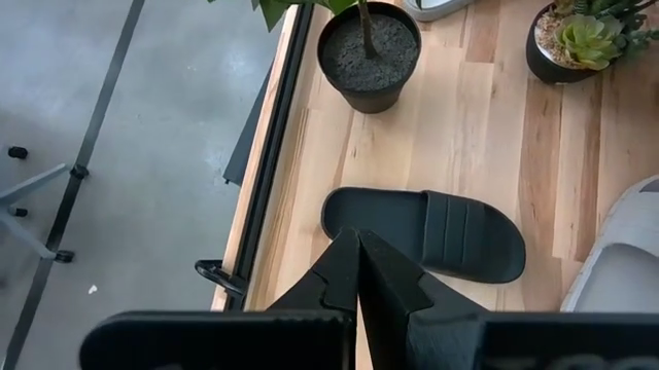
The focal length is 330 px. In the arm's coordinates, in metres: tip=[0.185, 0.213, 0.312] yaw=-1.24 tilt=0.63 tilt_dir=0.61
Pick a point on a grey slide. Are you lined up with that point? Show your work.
Grey slide: at (616, 282)
Where the gripper would land if lowered straight down: (394, 266)
Gap right in the image ≈ 0.225 m
Gap up in the image ≈ -0.019 m
Image right, in the arm's axes = (cos(yaw), sin(yaw)) = (cos(-1.24), sin(-1.24)) = (0.325, -0.946)
Image up, in the arm's axes = (-sin(yaw), cos(yaw)) = (0.946, 0.325)
Move = gap right × image right + gap up × image up = 0.225 × (0.325, -0.946) + (-0.019) × (0.946, 0.325) = (0.055, -0.219) m
Goal = tip + move = (0.185, 0.213) + (0.055, -0.219) = (0.240, -0.006) m
Length of the move = √(0.055² + (-0.219)²) = 0.226 m
Lined up (within 0.02 m)? 0.226 ≥ 0.02, so no
